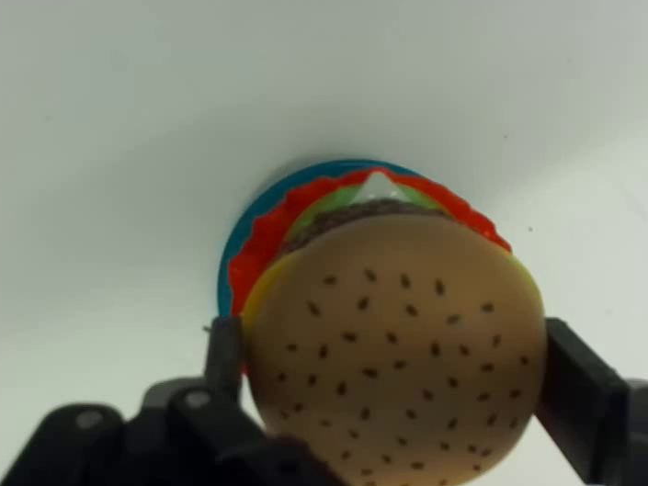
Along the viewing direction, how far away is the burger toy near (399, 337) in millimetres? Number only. 137
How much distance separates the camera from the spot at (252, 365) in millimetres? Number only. 148
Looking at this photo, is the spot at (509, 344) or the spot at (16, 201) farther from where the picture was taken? spot at (16, 201)
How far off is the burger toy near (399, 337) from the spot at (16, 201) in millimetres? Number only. 185
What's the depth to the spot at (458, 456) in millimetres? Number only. 145
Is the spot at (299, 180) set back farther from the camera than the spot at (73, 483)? yep
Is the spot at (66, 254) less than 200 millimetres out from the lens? nope
